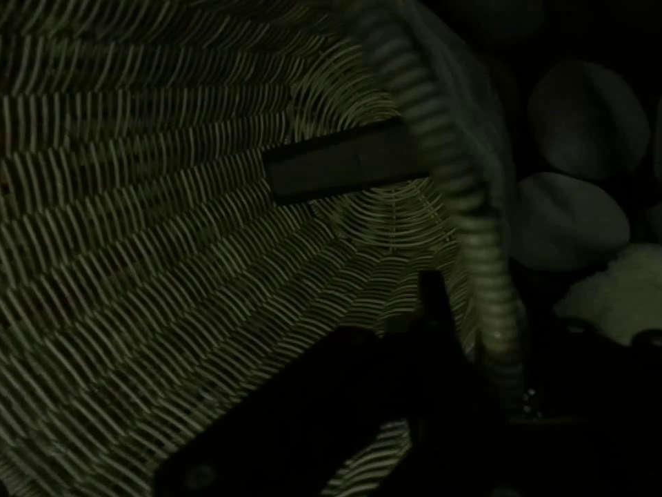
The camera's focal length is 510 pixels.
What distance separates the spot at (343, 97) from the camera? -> 0.391 metres
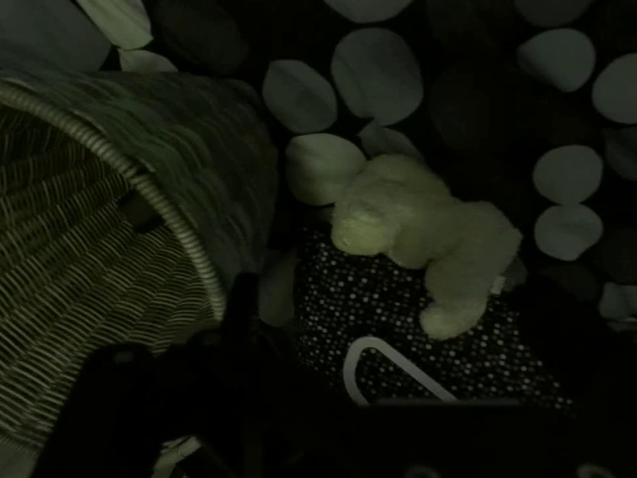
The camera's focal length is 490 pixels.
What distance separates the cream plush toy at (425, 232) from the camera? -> 0.421 metres
